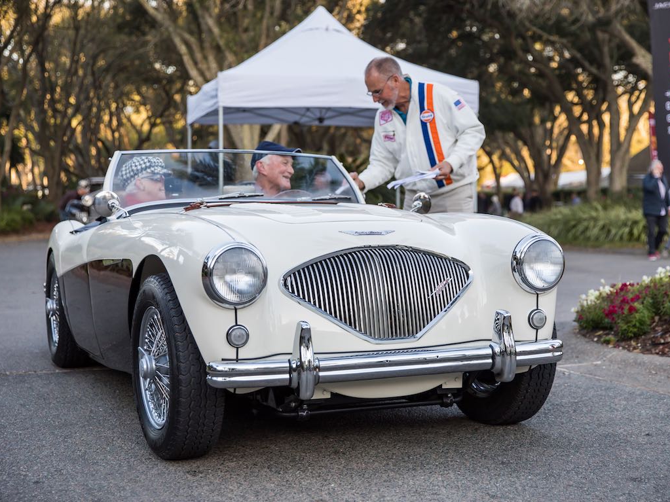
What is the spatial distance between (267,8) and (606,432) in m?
16.6

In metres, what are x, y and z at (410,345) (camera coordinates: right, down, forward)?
(0.30, 0.37, 3.41)

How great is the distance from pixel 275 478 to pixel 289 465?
18cm

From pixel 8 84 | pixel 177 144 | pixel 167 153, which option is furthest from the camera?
pixel 177 144

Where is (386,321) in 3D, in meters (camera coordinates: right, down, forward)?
(0.20, 0.28, 3.41)

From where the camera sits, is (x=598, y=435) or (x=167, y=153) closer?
(x=598, y=435)

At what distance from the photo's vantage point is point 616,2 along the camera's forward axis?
18416 millimetres

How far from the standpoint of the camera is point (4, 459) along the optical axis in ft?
11.7

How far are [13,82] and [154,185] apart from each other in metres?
28.5

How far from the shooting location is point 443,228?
151 inches

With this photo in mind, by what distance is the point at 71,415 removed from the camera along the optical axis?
14.3 feet

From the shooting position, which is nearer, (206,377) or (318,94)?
(206,377)

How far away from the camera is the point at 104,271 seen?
4194 millimetres

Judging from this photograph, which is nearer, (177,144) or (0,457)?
(0,457)

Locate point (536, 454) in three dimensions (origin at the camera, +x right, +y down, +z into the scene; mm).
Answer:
(850, 861, 3633)

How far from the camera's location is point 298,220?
144 inches

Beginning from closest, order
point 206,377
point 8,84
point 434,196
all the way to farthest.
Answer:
point 206,377, point 434,196, point 8,84

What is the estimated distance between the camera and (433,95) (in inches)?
218

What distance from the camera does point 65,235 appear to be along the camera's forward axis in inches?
207

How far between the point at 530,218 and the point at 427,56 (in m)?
6.87

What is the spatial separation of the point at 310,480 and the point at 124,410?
5.01 ft

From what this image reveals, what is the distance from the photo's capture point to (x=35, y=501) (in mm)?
3078

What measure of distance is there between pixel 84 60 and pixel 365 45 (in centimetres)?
1819
